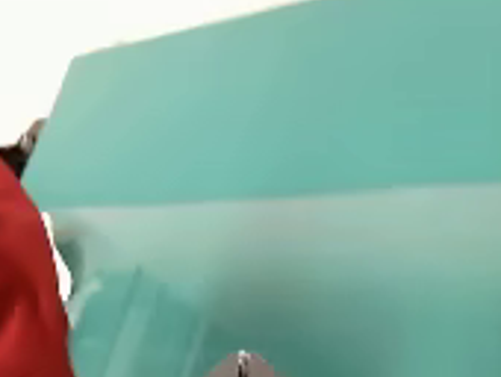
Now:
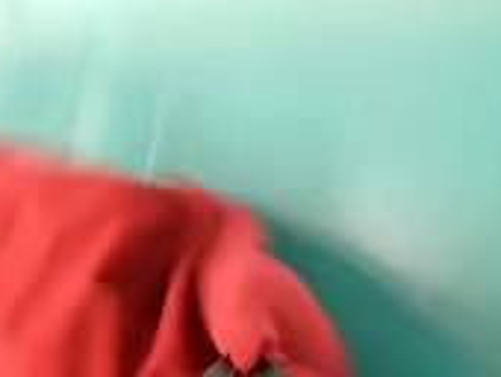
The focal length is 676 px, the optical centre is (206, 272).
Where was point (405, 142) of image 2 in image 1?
out of view
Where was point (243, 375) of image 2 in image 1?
on the gripper
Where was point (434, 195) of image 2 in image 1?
out of view
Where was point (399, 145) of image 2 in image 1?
out of view
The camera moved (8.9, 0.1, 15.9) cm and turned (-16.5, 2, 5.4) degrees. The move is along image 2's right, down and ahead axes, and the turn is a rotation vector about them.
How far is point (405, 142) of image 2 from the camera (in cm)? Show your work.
Match in image 1: out of view, so can't triangulate
Estimated depth ≈ 42.1 cm
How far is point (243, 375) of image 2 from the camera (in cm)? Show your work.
Match in image 1: it moves with the camera, so can't triangulate
Estimated depth ≈ 15.2 cm
